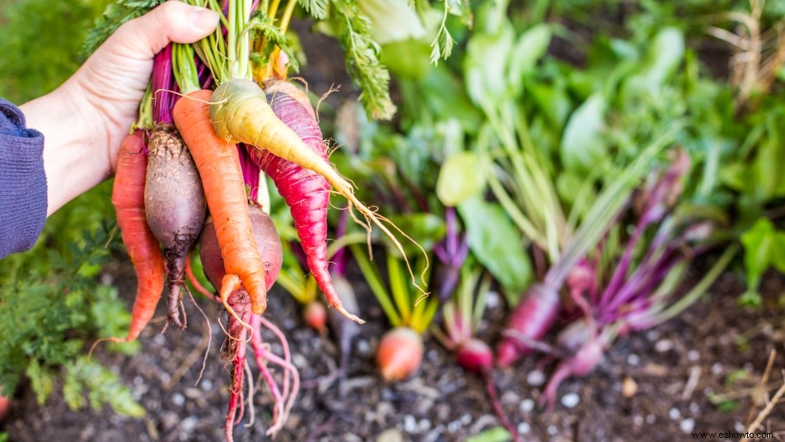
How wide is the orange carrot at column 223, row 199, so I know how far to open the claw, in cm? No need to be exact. 2 cm
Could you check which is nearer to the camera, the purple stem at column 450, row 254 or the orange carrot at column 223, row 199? The orange carrot
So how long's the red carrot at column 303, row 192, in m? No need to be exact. 0.13 m
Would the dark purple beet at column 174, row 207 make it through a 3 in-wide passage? Yes
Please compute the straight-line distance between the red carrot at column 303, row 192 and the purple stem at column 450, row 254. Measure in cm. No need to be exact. 27 cm
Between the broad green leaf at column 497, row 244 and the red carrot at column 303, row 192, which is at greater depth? The broad green leaf
